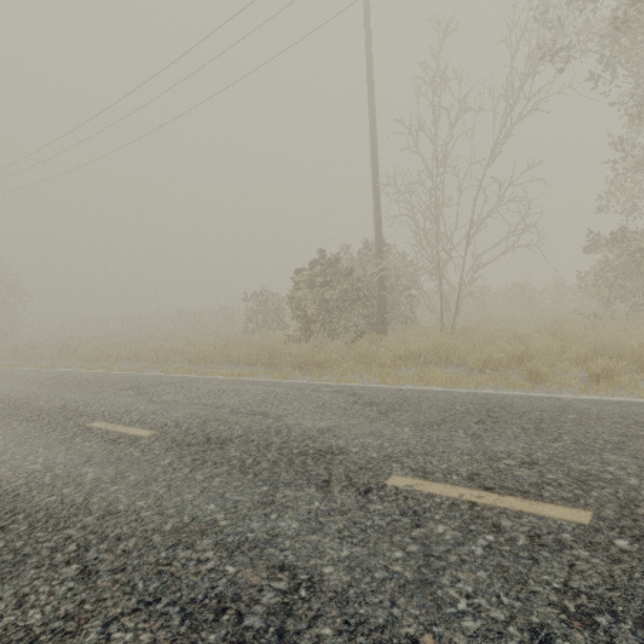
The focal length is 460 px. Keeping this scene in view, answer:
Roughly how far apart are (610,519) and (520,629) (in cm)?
120

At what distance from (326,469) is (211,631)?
1.93 metres

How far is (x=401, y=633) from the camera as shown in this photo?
6.66 ft

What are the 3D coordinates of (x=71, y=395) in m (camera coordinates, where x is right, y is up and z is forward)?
(-4.99, -1.51, 9.49)

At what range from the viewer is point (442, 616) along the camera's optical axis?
6.88 ft

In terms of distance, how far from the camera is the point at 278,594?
2.43 m

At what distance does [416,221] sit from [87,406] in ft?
33.1

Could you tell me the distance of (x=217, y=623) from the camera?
7.51ft

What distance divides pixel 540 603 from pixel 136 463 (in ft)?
13.3

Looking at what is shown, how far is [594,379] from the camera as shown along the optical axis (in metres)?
7.11

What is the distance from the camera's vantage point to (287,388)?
27.3 ft

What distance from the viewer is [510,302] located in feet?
72.0

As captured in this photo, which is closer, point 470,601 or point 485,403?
point 470,601

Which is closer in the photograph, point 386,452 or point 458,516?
point 458,516

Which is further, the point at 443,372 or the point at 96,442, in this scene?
the point at 443,372

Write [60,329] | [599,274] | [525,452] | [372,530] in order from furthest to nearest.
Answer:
[60,329] → [599,274] → [525,452] → [372,530]

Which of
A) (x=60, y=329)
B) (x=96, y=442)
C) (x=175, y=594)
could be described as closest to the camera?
(x=175, y=594)

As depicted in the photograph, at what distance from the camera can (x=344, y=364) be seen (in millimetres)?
10668

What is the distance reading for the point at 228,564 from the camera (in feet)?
9.10

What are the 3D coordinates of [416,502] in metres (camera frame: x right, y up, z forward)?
(0.70, -1.33, 3.25)

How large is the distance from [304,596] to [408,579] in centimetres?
57

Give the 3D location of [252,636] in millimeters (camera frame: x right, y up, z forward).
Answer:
(-330, -1529, 2162)
